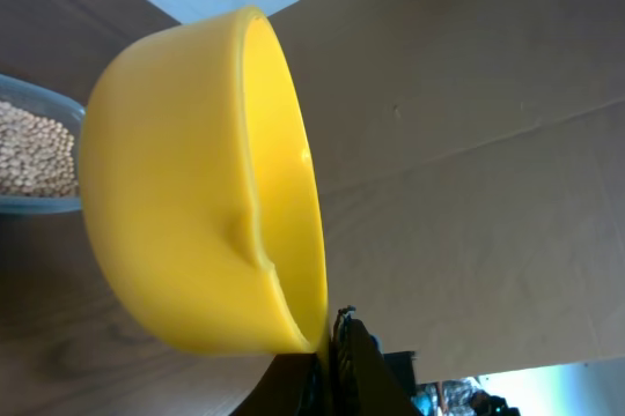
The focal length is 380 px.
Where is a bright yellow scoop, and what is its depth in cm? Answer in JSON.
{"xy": [201, 200], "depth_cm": 6.9}
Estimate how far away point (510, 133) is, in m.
0.641
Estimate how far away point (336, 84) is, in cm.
75.2
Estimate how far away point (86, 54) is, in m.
0.515
